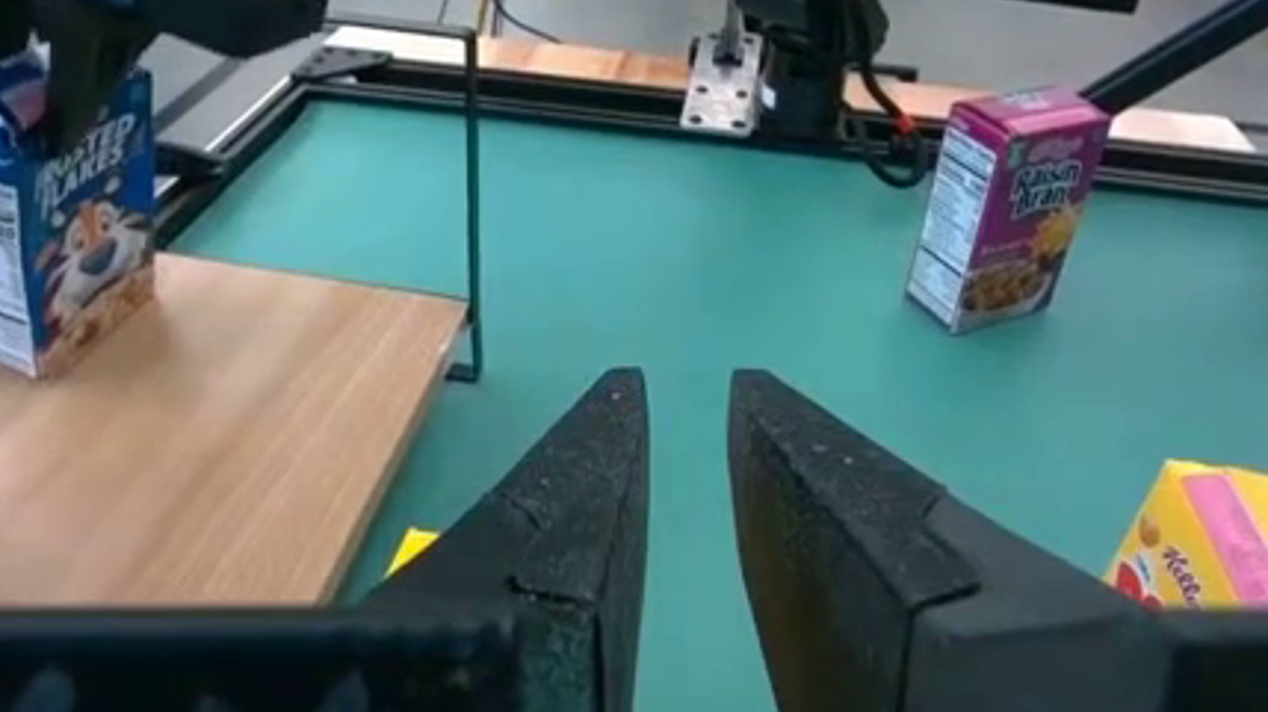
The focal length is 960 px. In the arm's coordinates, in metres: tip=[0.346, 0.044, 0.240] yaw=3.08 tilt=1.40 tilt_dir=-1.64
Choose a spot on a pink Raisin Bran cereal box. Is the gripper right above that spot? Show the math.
Pink Raisin Bran cereal box: at (1024, 140)
Where the gripper would land: below the picture
Error right in the picture ≈ 0.201 m
Error up in the picture ≈ 0.346 m
Picture right, in the arm's axes = (cos(yaw), sin(yaw)) = (cos(3.08), sin(3.08)) = (-0.998, 0.062)
Picture up, in the arm's axes = (-sin(yaw), cos(yaw)) = (-0.062, -0.998)
Move = error right × picture right + error up × picture up = 0.201 × (-0.998, 0.062) + 0.346 × (-0.062, -0.998) = (-0.222, -0.333) m
Goal = tip + move = (0.346, 0.044) + (-0.222, -0.333) = (0.124, -0.289) m
Distance to move = √((-0.222)² + (-0.333)²) = 0.400 m
Lined up (within 0.02 m)? 0.400 ≥ 0.02, so no
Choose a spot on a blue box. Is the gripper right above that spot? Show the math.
Blue box: at (45, 220)
Where the gripper would land: below the picture
Error right in the picture ≈ -0.219 m
Error up in the picture ≈ 0.235 m
Picture right, in the arm's axes = (cos(yaw), sin(yaw)) = (cos(3.08), sin(3.08)) = (-0.998, 0.062)
Picture up, in the arm's axes = (-sin(yaw), cos(yaw)) = (-0.062, -0.998)
Move = error right × picture right + error up × picture up = -0.219 × (-0.998, 0.062) + 0.235 × (-0.062, -0.998) = (0.204, -0.248) m
Goal = tip + move = (0.346, 0.044) + (0.204, -0.248) = (0.550, -0.204) m
Distance to move = √(0.204² + (-0.248)²) = 0.321 m
Lined up (within 0.02 m)? 0.321 ≥ 0.02, so no
